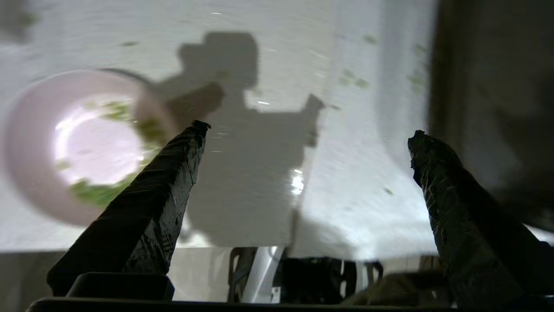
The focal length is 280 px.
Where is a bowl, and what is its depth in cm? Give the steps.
Location: (91, 127)
Endpoints: (22, 193), (132, 77)
Size in pixels = √((132 − 22)² + (193 − 77)²) = 160 px
Real size ≈ 13.1 cm
Depth = focal length × real size / size in pixels = 280 × 13.1 / 160 = 22.9 cm
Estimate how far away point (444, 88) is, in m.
0.337
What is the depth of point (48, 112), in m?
0.231
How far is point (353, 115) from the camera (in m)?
0.310
